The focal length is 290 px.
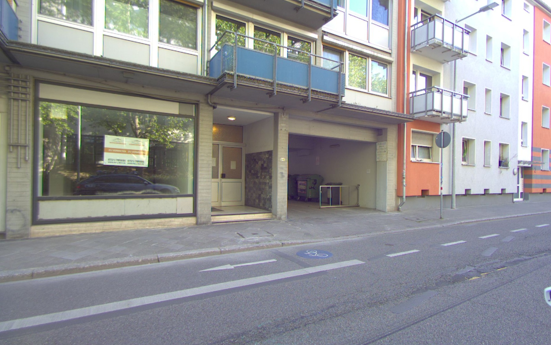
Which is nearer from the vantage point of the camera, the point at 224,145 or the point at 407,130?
the point at 224,145

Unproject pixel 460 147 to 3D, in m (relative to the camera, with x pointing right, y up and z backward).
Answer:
(10.01, 1.27, -15.67)

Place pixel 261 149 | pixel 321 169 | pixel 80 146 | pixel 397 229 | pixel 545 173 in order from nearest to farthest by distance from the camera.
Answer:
pixel 397 229 < pixel 261 149 < pixel 321 169 < pixel 80 146 < pixel 545 173

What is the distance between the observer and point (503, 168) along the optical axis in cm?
1698

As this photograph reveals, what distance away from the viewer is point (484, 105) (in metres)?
16.2

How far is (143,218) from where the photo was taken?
7.55 metres

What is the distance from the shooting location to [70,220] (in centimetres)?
676

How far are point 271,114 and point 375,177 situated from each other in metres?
5.63

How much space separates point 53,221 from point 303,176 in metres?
10.9

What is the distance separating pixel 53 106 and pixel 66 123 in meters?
4.92

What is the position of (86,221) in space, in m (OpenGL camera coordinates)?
(-4.49, -1.13, -6.94)

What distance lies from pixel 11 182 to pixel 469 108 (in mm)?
18303

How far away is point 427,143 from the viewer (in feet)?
45.4

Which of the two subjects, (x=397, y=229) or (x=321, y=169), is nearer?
(x=397, y=229)

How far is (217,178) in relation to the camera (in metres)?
11.0

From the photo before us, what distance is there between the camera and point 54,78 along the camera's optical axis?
6537 mm

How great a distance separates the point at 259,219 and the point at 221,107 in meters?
3.49

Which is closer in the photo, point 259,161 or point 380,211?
point 259,161

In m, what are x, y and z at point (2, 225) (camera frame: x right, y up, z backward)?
(-5.75, -1.07, -6.15)

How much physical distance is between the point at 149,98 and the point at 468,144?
15.6 m

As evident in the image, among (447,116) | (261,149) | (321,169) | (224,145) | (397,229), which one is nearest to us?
(397,229)

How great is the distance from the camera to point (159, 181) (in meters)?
13.6

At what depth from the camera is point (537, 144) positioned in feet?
63.4
